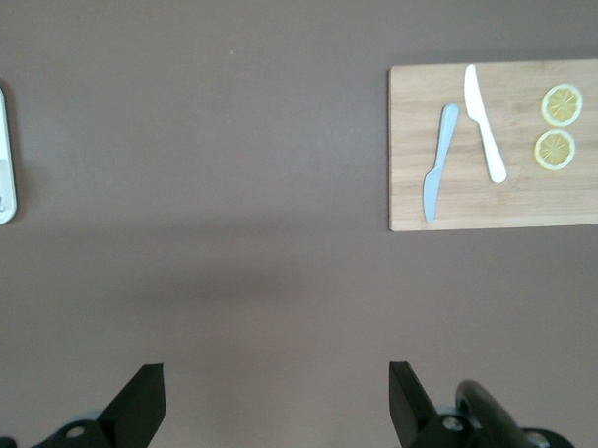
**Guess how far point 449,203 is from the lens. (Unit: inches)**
around 22 in

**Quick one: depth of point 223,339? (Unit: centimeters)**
around 61 cm

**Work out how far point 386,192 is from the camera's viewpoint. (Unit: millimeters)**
around 579 mm

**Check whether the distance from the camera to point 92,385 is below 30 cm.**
no

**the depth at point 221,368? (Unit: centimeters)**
around 62 cm

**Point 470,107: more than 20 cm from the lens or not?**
yes

